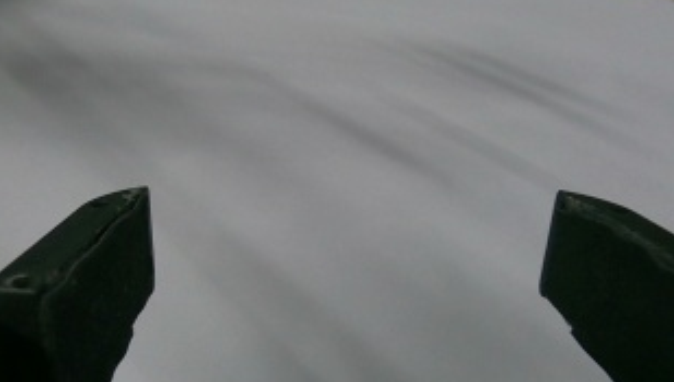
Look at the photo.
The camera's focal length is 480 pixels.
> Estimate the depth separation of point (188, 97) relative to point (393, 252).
0.060m
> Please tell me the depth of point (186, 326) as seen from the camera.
0.173m
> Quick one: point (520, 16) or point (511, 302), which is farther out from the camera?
Point (520, 16)
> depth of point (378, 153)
0.229m
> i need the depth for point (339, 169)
0.223m
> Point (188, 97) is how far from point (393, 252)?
0.143m
